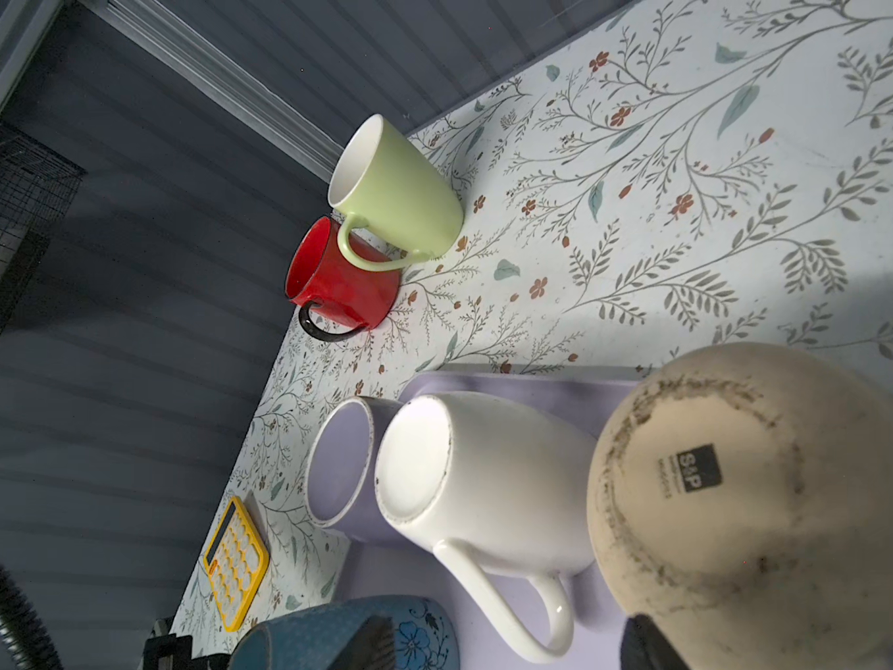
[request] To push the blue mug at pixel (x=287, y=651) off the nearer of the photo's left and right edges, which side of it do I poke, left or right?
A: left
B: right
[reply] B
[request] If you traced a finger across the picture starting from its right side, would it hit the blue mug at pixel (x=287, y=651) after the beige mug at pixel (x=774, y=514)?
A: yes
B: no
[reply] A
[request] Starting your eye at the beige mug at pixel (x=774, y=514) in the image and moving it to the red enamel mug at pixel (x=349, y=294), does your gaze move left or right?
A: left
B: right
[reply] A
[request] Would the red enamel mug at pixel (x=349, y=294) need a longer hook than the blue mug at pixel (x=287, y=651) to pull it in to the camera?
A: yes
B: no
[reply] A
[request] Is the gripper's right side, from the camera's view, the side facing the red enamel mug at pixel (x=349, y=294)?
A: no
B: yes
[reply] A
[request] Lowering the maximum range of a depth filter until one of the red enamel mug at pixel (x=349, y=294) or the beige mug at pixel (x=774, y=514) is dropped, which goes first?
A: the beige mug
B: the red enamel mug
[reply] B
